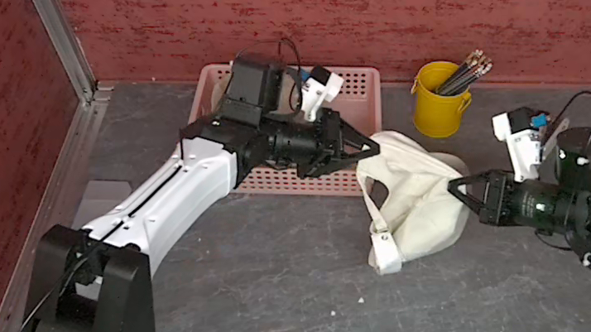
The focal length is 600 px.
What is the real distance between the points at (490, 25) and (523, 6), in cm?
7.1
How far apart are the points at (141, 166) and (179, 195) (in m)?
0.585
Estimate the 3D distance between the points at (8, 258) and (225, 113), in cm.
55.7
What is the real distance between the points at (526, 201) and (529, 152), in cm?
6.3
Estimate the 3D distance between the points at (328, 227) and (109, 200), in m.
0.385
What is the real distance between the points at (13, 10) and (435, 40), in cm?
75.8
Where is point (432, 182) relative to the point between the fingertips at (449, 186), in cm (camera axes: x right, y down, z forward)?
-2.1, -0.4, 1.8
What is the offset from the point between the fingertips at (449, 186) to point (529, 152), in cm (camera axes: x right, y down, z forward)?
8.4, -4.7, -7.5
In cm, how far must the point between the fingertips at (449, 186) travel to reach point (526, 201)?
12.5
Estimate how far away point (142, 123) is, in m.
1.172
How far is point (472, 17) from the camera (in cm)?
114.1
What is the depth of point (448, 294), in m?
0.949
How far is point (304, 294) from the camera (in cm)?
94.9
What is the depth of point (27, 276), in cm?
99.6
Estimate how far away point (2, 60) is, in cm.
97.6
